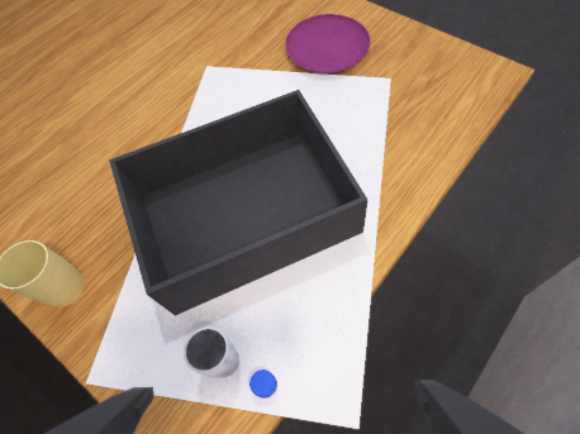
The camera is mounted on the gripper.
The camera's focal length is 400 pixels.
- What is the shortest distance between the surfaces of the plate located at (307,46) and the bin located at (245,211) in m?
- ~0.118 m
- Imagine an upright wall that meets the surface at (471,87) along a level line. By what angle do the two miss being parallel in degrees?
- ~90°
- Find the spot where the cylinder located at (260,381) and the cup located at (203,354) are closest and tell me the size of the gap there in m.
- ~0.023 m
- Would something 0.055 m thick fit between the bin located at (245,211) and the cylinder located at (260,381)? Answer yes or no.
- yes
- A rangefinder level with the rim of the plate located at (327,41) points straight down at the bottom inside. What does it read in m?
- ~0.013 m
